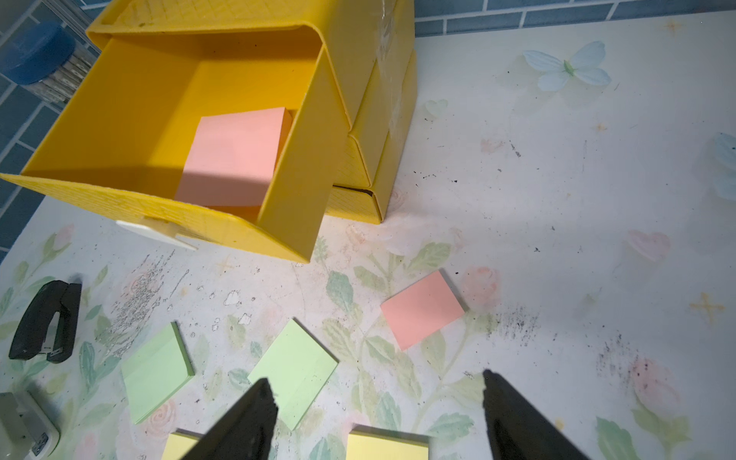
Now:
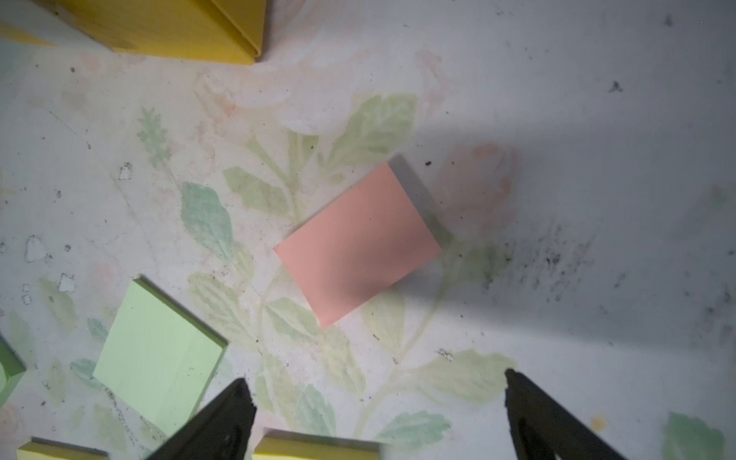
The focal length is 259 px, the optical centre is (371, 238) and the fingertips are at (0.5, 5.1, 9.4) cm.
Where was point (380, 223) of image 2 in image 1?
[434, 298]
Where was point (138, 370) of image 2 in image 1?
[281, 374]
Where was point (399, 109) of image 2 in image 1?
[443, 249]
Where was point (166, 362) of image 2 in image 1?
[300, 370]
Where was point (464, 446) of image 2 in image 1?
[482, 439]
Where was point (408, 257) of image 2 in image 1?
[448, 315]
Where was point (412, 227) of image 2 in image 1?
[450, 300]
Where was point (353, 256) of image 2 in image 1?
[419, 313]
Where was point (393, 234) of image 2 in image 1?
[440, 303]
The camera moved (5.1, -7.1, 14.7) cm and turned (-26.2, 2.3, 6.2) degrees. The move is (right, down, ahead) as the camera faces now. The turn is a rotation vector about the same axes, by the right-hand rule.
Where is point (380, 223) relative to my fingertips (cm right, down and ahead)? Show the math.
In image 1: (434, 298)
Lens distortion: small, but non-square pixels can throw off triangulation
Estimated depth ~ 13.9 cm
Right of the camera = (x - centre x) * depth / focal length = (380 - 371) * 13.9 / 259 = 0.5 cm
Down from the camera = (y - centre y) * depth / focal length = (223 - 238) * 13.9 / 259 = -0.8 cm
From the fingertips = (right, down, depth) - fingertips = (0.5, -0.8, 13.9) - (0.5, 5.1, 9.4) = (0.0, -5.9, 4.5) cm
Between the fingers? no
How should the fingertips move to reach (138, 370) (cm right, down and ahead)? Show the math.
In image 1: (281, 374)
Lens distortion: small
With the camera's turn undone = (281, 374) rotated by (26.2, -2.3, -6.2) degrees = (288, 254)
Parallax in x = 288 - 138 = 150 px
Pixels from centre = 288 - 371 = -83 px
Depth = (focal length * move right - pixels from centre * move ahead) / parallax = (259 * 5.1 - (-83) * 14.7) / 150 = (1320.9 - (-1220.1)) / 150 = 2541 / 150 = 16.9 cm
Right of the camera ~ -15.3 cm
Down from the camera ~ 8.0 cm
From the fingertips = (right, down, depth) - fingertips = (-15.3, 8.0, 16.9) - (0.5, 5.1, 9.4) = (-15.8, 2.9, 7.5) cm
Between the fingers? no
